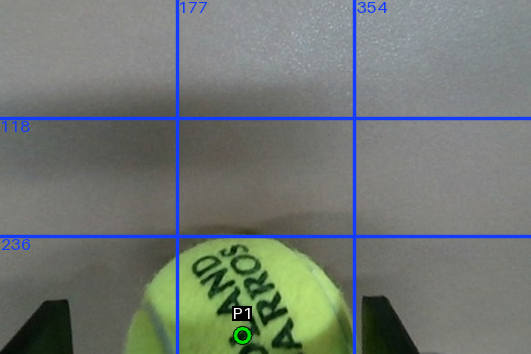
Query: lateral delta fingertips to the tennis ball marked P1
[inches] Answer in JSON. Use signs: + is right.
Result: {"right_in": 0.4}
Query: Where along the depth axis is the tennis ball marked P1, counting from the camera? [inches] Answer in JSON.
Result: {"answer_in": 4.8}
